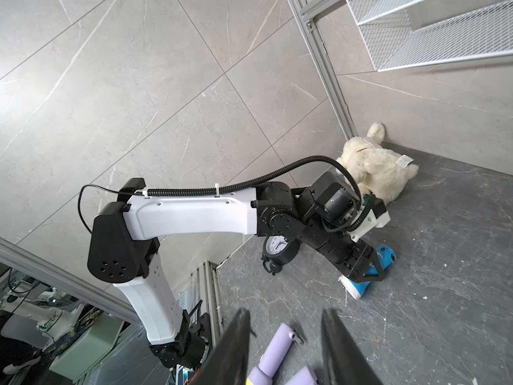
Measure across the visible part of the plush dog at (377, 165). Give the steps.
Actual size ~ 20.0 cm
Opposite edges: (353, 137), (400, 192)
Size in the image = sqrt((400 - 353)**2 + (192 - 137)**2) = 72 px
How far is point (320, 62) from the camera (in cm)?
70.1
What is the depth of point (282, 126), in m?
0.75
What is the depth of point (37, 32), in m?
0.47
